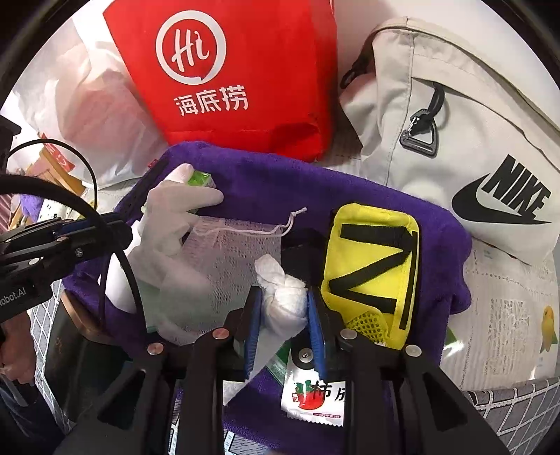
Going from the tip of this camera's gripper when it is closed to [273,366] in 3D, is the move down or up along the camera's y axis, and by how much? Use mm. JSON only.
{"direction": "down", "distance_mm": 54}

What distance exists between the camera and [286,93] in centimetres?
15.5

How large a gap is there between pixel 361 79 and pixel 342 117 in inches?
2.26

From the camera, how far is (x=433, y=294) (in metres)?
0.123

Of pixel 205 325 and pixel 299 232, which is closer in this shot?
pixel 205 325

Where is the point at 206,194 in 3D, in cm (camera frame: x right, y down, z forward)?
(-7.5, -4.2, 19.6)

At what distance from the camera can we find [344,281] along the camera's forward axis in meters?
0.144

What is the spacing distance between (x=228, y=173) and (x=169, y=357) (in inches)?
7.57

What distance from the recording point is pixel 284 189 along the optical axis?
0.202 meters

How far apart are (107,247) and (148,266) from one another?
0.145 ft

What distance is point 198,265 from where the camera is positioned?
153 millimetres

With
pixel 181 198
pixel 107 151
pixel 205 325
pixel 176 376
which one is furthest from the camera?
pixel 107 151

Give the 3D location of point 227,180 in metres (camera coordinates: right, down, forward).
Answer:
(-0.062, -0.062, 0.223)

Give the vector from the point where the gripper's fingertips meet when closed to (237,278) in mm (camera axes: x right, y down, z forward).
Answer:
(-35, -7, 24)

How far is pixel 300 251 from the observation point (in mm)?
169

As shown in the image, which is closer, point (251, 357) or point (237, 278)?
point (251, 357)

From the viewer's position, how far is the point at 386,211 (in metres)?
0.147

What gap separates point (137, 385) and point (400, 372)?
0.092m

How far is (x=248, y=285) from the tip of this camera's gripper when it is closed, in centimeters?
3.6

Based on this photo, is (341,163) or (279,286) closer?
(279,286)

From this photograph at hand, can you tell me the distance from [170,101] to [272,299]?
23.9cm

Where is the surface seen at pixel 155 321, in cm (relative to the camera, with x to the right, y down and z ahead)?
(-9.9, 6.5, 13.6)

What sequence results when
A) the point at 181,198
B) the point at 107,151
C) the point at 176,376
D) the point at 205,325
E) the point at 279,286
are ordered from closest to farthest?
the point at 176,376
the point at 279,286
the point at 205,325
the point at 181,198
the point at 107,151

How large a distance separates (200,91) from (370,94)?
0.543 feet

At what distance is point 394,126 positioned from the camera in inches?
5.75

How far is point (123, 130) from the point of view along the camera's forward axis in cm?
21.3

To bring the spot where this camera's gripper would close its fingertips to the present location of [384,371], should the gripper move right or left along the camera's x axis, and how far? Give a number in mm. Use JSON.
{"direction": "right", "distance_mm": 36}
